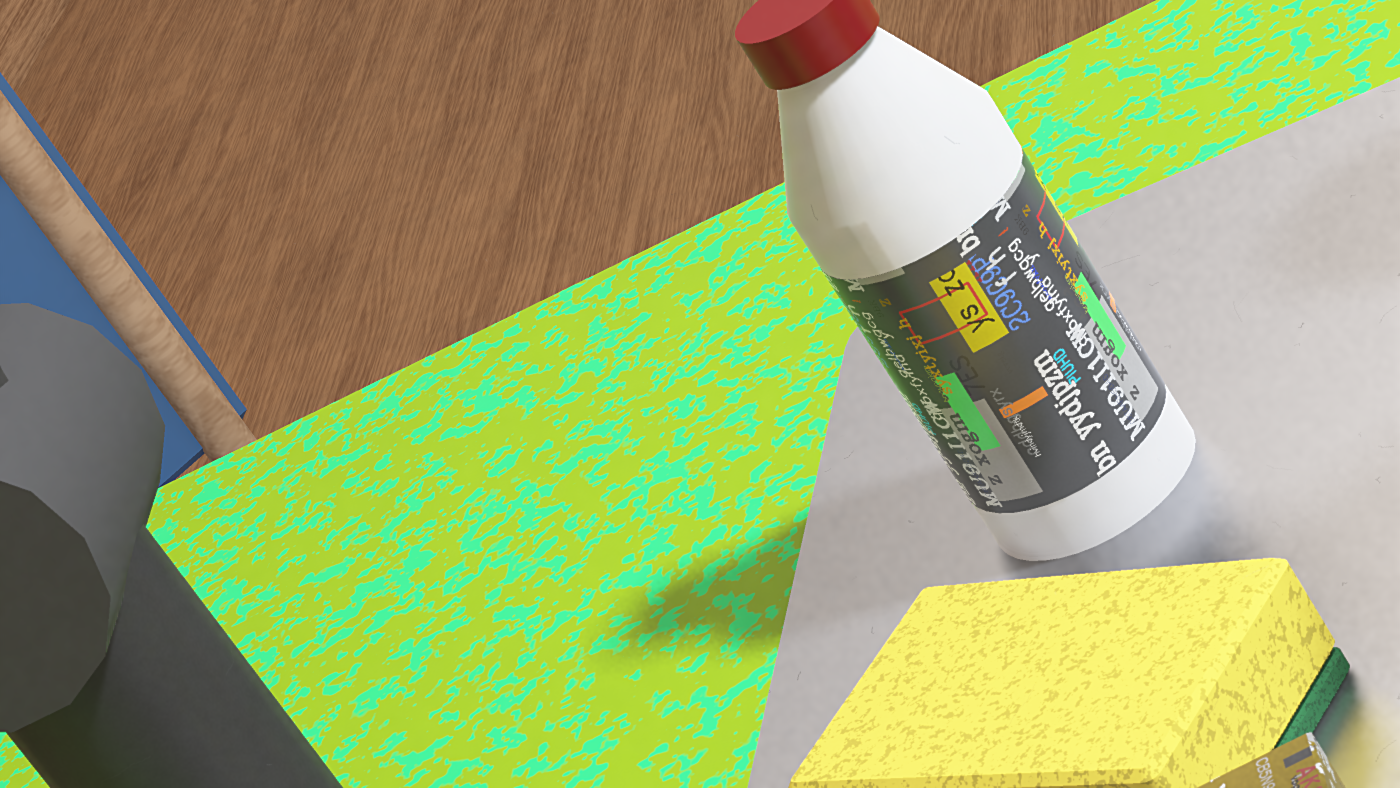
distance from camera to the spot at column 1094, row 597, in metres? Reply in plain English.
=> The spot at column 1094, row 597 lies at roughly 0.836 metres from the camera.
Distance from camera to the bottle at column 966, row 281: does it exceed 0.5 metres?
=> Yes.
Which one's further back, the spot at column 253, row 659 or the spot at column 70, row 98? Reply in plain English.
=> Comparing how far the spot at column 253, row 659 and the spot at column 70, row 98 are from the camera, the farther is the spot at column 70, row 98.
